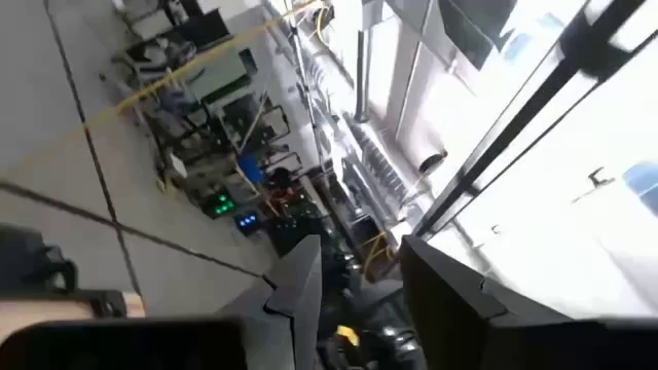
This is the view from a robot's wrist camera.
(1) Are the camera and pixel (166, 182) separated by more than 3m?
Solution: Yes.
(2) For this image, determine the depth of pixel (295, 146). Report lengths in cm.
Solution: 564.3cm.
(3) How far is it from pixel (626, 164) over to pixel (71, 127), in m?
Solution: 4.072m.
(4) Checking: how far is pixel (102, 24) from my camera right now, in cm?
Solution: 474.7cm.
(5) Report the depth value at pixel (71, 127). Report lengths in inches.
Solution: 106.6in.
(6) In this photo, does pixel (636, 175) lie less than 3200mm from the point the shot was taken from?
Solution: Yes.
